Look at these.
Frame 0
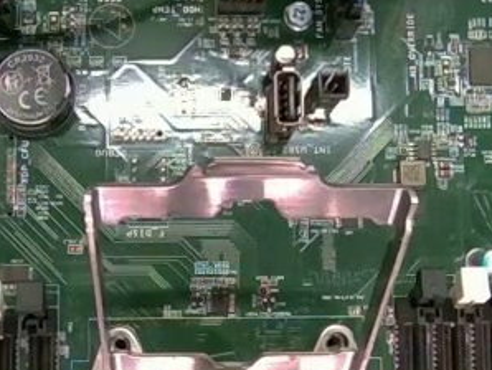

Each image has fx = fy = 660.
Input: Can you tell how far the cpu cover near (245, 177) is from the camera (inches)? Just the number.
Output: 4.5
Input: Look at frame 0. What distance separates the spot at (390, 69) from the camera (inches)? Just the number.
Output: 7.2
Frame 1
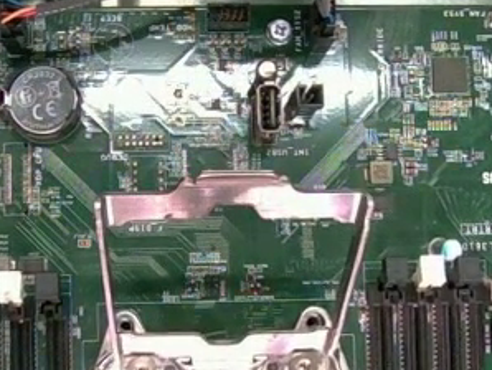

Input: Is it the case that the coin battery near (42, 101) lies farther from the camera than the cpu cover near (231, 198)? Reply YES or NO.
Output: YES
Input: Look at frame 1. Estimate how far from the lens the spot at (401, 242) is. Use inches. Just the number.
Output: 7.9
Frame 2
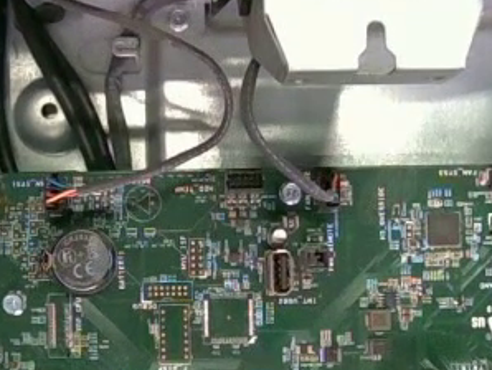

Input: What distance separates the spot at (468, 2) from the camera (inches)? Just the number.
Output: 5.9
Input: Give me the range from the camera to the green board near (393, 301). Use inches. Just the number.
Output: 8.8
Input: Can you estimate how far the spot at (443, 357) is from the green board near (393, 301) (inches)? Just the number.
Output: 1.0
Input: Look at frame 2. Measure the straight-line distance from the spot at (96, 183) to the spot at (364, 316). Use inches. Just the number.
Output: 3.9
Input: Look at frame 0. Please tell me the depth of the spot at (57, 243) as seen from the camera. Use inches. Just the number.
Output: 6.5
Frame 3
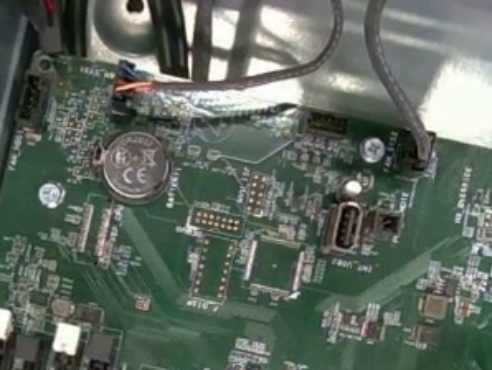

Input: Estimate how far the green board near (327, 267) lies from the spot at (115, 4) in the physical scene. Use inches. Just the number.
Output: 4.5
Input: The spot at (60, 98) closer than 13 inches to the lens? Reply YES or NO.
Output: YES
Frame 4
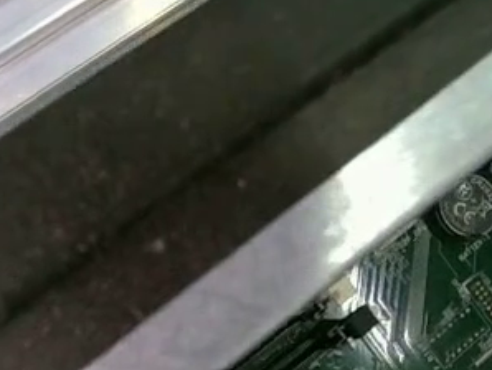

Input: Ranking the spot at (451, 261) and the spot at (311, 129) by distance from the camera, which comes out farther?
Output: spot at (451, 261)
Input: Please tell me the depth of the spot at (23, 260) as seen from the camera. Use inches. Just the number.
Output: 1.4
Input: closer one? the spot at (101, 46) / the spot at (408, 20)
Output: spot at (408, 20)
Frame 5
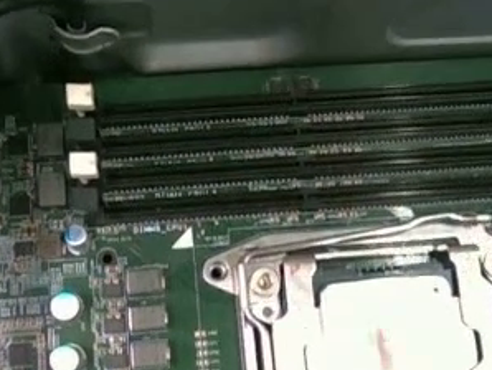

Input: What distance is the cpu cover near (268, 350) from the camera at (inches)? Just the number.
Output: 7.2
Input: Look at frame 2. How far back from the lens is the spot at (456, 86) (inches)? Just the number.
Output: 9.8
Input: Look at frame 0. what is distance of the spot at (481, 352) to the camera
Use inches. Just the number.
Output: 6.6
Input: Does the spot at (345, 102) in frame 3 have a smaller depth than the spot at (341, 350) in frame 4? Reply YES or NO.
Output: NO
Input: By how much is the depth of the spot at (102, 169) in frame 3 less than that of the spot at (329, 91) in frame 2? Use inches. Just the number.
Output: 1.9
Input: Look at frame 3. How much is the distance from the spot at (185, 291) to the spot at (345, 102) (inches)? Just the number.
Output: 3.3
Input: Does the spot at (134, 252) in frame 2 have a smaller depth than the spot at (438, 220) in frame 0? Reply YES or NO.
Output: NO
